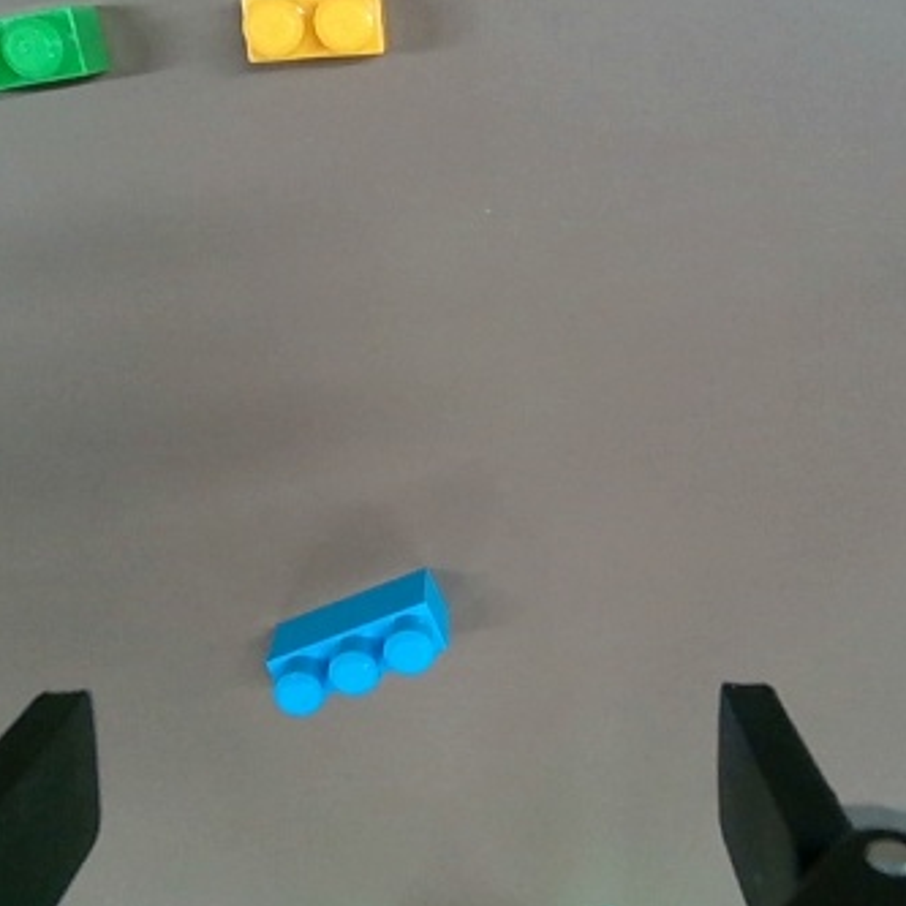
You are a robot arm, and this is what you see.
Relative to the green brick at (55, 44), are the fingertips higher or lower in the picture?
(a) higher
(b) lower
b
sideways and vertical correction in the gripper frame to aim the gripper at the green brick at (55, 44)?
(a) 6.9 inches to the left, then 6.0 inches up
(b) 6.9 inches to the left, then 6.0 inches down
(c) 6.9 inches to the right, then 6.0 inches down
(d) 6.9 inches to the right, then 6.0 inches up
a
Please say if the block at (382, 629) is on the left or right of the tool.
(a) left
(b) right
a
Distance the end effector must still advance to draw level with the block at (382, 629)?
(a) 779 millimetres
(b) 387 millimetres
b
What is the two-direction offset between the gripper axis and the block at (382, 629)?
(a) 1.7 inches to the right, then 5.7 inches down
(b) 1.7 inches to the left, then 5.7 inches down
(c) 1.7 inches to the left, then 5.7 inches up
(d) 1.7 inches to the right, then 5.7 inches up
b
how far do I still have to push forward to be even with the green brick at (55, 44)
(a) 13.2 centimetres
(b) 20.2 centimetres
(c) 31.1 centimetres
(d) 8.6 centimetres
c
